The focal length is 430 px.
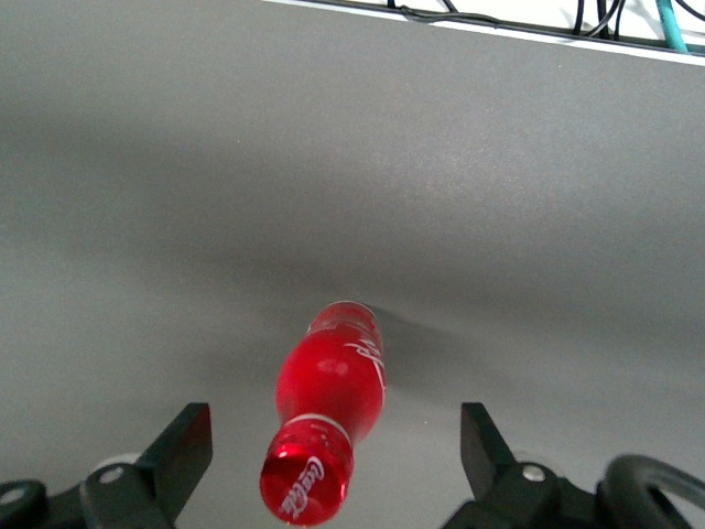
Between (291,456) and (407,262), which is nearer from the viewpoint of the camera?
(291,456)

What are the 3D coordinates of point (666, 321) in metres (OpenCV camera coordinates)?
(0.220, 0.040, 0.299)

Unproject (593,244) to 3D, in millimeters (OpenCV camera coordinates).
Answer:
(166, -15, 297)

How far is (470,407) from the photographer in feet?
0.429

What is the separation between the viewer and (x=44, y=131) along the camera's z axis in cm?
30.2

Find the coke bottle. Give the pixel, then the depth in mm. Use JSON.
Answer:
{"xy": [327, 399], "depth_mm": 160}

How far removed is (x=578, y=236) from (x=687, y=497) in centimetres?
17.9

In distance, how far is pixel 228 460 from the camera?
1.035 feet

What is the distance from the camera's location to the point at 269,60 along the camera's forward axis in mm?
294

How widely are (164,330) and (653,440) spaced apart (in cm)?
36.5

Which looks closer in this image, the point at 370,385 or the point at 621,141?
the point at 370,385

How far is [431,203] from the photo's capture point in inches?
11.73

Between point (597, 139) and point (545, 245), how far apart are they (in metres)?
0.081

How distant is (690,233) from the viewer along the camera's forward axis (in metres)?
0.294

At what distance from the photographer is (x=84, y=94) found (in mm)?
300

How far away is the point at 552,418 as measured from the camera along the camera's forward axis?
1.005 ft

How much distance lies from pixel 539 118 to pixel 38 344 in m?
0.399
